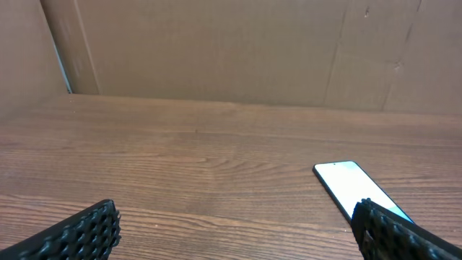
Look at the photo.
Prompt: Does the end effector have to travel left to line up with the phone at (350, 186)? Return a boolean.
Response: False

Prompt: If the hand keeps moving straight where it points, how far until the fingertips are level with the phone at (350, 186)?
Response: About 196 millimetres

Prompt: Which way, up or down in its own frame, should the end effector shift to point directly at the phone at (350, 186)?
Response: Down

